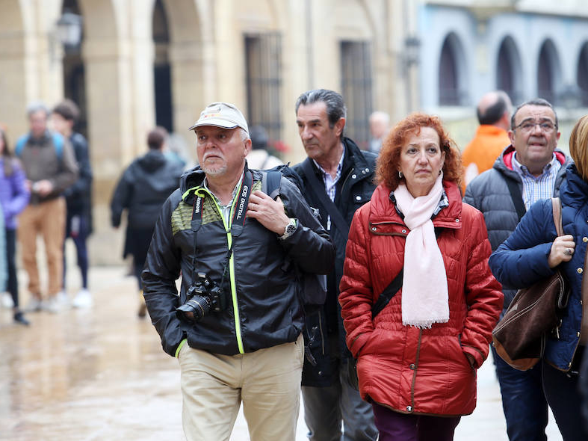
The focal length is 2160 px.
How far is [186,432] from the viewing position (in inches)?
331

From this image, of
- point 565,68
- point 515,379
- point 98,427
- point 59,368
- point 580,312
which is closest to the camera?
point 580,312

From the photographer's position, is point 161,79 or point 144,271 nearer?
point 144,271

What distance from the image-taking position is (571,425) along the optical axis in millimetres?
8050

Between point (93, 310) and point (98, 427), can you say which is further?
point (93, 310)

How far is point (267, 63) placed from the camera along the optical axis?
137 ft

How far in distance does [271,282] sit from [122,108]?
1030 inches

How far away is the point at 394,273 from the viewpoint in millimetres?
8452

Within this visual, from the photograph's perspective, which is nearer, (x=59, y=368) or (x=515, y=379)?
(x=515, y=379)

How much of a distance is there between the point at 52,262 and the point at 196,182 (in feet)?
46.5

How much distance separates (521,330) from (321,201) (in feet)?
6.82

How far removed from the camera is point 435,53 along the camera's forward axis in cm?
5497

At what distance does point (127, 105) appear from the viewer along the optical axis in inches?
1364

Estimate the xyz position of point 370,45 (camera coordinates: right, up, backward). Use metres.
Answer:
(1.79, 4.08, -50.31)

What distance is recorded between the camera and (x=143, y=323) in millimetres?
21405

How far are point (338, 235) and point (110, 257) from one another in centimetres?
2373

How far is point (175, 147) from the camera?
3300 cm

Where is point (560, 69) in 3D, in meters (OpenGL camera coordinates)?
(8.03, 4.53, -65.06)

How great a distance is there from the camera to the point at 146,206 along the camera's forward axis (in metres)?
20.7

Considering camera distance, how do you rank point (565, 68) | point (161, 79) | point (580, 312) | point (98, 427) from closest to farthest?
point (580, 312) < point (98, 427) < point (161, 79) < point (565, 68)

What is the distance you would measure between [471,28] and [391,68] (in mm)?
7434

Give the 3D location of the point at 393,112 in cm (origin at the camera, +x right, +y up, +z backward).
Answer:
(235, 256, -5120)

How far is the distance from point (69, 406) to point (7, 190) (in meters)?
7.53
